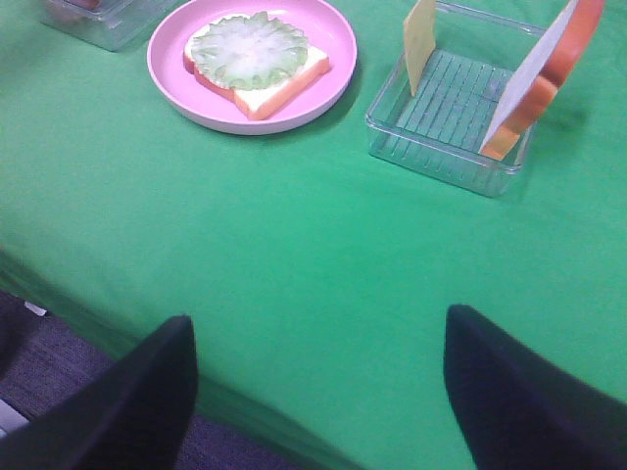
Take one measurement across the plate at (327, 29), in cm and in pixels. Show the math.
Physical span ≈ 19.7 cm
Edge pixels: (148, 67), (354, 67)
Span in the image = 354 - 148 = 206 px
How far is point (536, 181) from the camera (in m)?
0.44
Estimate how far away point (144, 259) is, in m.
0.39
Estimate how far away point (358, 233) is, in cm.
40.5
